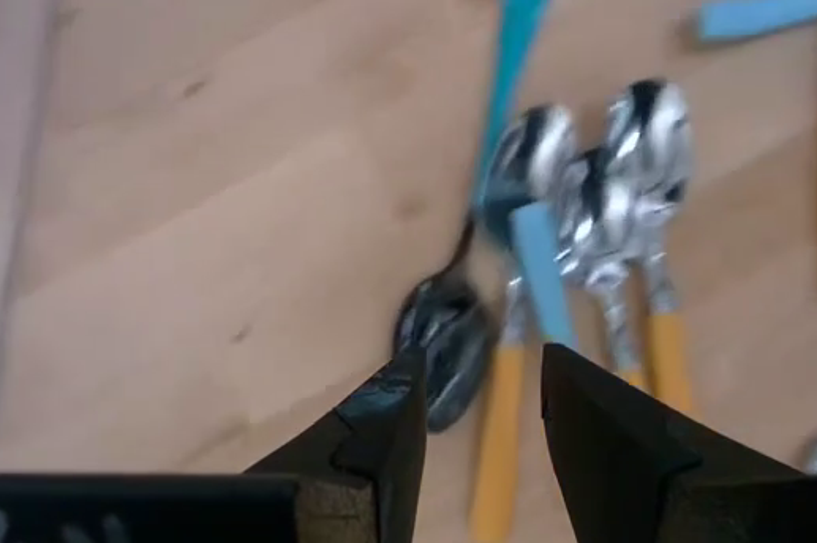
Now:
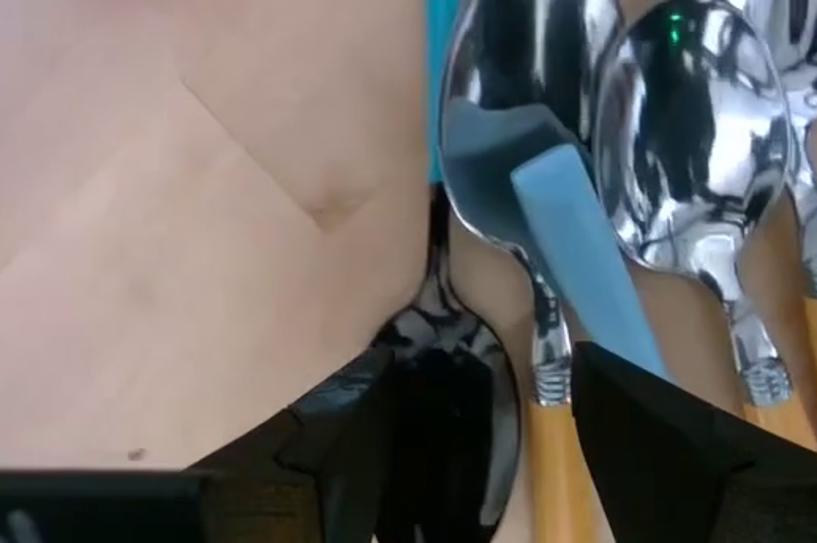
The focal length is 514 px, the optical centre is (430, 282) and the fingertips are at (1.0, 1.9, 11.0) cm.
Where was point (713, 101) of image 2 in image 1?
[615, 199]
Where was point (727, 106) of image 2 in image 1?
[619, 198]
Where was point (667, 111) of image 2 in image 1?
[591, 199]
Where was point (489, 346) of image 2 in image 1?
[476, 308]
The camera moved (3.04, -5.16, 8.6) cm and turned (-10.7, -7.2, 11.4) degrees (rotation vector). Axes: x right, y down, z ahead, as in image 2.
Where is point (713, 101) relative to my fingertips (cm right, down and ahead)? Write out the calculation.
In image 1: (615, 199)
Lens distortion: small
Corrected for the turn = (615, 199) rotated by (10.7, 7.2, -11.4) degrees = (672, 42)
Disparity in y = 42 - 101 = -59 px
Pixels from centre = 42 - 282 = -240 px
Depth = (focal length × move down - pixels from centre × move ahead) / disparity = (514 × (-5.16) - (-240) × 8.6) / (-59) = (-2652.24 - (-2064)) / (-59) = -588.24 / (-59) = 10.0 cm
Right of the camera = (x - centre x) × depth / focal length = (713 - 430) × 10.0 / 514 = 5.5 cm
Down from the camera = (y - centre y) × depth / focal length = (101 - 282) × 10.0 / 514 = -3.5 cm
Offset = (right, down, depth) - fingertips = (5.5, -3.5, 10.0) - (1.0, 1.9, 11.0) = (4.5, -5.4, -1.0) cm
Between the fingers? no
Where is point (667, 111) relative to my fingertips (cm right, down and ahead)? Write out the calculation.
In image 1: (591, 199)
Lens distortion: small
Corrected for the turn = (591, 199) rotated by (10.7, 7.2, -11.4) degrees = (644, 49)
Disparity in y = 49 - 111 = -62 px
Pixels from centre = 49 - 282 = -233 px
Depth = (focal length × move down - pixels from centre × move ahead) / disparity = (514 × (-5.16) - (-233) × 8.6) / (-62) = (-2652.24 - (-2003.8)) / (-62) = -648.44 / (-62) = 10.5 cm
Right of the camera = (x - centre x) × depth / focal length = (667 - 430) × 10.5 / 514 = 4.8 cm
Down from the camera = (y - centre y) × depth / focal length = (111 - 282) × 10.5 / 514 = -3.5 cm
Offset = (right, down, depth) - fingertips = (4.8, -3.5, 10.5) - (1.0, 1.9, 11.0) = (3.8, -5.4, -0.5) cm
Between the fingers? no
